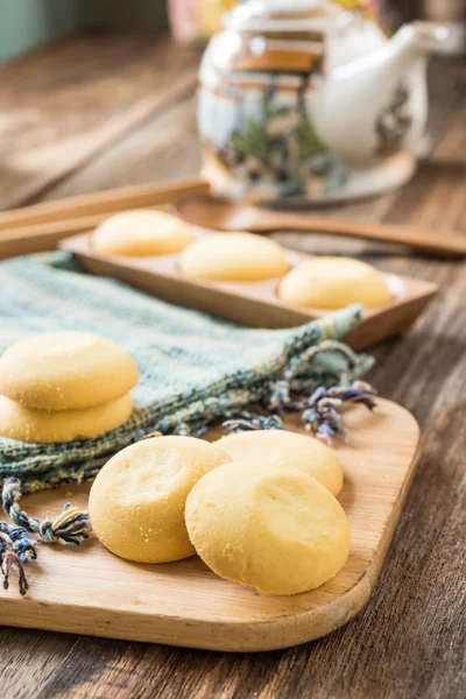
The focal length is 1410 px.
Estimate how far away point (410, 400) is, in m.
0.593
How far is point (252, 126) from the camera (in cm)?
77.3
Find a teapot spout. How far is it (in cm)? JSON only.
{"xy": [378, 92], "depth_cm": 76.4}
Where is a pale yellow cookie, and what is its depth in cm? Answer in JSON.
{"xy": [267, 527], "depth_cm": 45.8}
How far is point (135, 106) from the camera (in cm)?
101.6
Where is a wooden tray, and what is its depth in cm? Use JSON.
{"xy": [249, 294], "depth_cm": 63.2}
